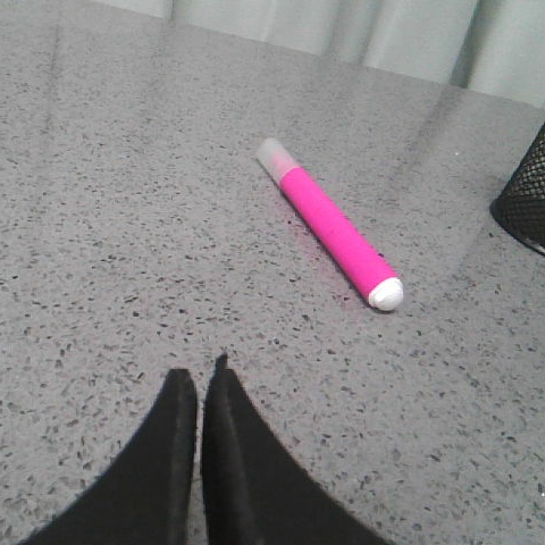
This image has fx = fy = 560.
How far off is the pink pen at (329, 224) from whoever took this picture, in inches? It's 10.2in away.
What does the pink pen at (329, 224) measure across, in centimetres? That'd be about 1.6cm.
